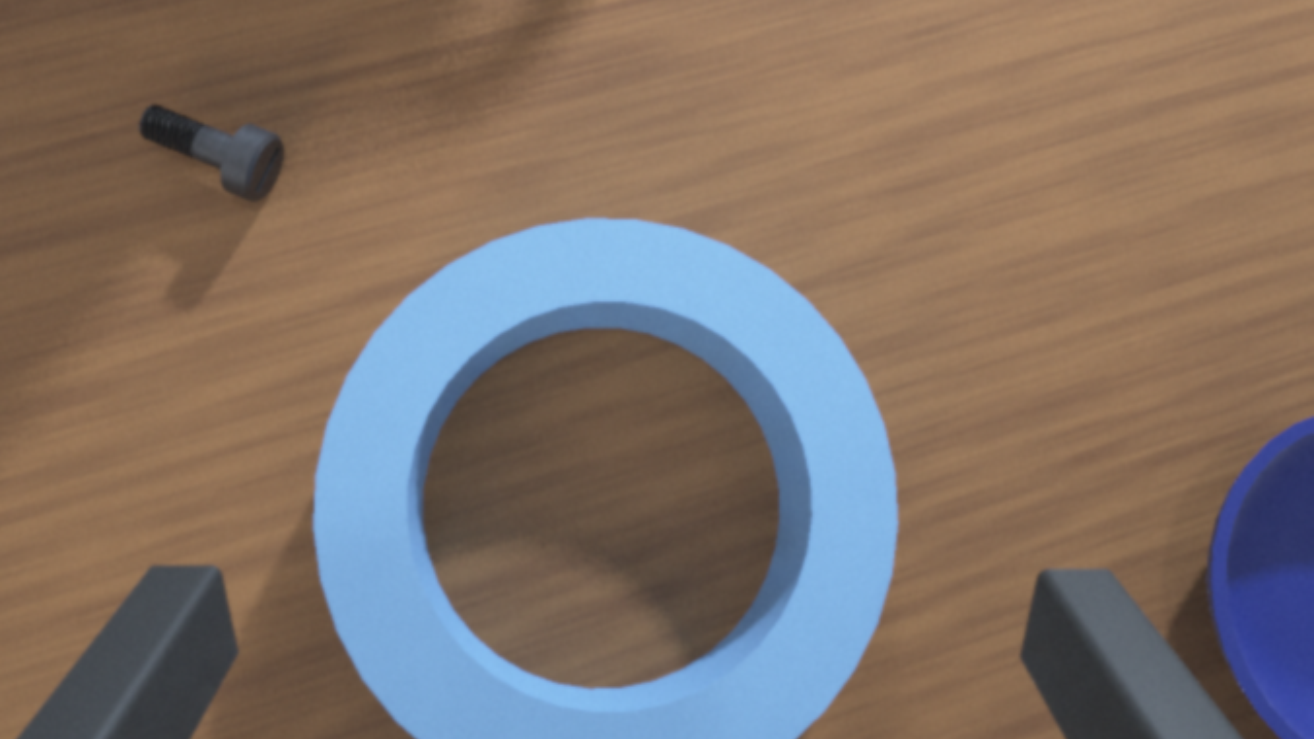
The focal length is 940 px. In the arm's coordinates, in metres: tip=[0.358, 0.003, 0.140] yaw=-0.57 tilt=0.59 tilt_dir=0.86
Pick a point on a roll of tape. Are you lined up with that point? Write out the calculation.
Roll of tape: pixel (786, 617)
Going straight down, the gripper lands at: (591, 577)
Error right in the image ≈ 0.035 m
Error up in the image ≈ -0.006 m
Image right, in the arm's axes = (cos(yaw), sin(yaw)) = (cos(-0.57), sin(-0.57)) = (0.842, -0.540)
Image up, in the arm's axes = (-sin(yaw), cos(yaw)) = (0.540, 0.842)
Move = error right × image right + error up × image up = 0.035 × (0.842, -0.540) + (-0.006) × (0.540, 0.842) = (0.026, -0.024) m
Target = tip + move = (0.358, 0.003) + (0.026, -0.024) = (0.384, -0.021) m
Distance to move = √(0.026² + (-0.024)²) = 0.035 m
Lined up (within 0.02 m)? 0.035 ≥ 0.02, so no
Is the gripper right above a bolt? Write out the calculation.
Bolt: pixel (236, 156)
Going straight down, the gripper lands at: (591, 577)
Error right in the image ≈ -0.074 m
Error up in the image ≈ 0.083 m
Image right, in the arm's axes = (cos(yaw), sin(yaw)) = (cos(-0.57), sin(-0.57)) = (0.842, -0.540)
Image up, in the arm's axes = (-sin(yaw), cos(yaw)) = (0.540, 0.842)
Move = error right × image right + error up × image up = -0.074 × (0.842, -0.540) + 0.083 × (0.540, 0.842) = (-0.017, 0.110) m
Target = tip + move = (0.358, 0.003) + (-0.017, 0.110) = (0.341, 0.113) m
Distance to move = √((-0.017)² + 0.110²) = 0.111 m
Lined up (within 0.02 m)? 0.111 ≥ 0.02, so no
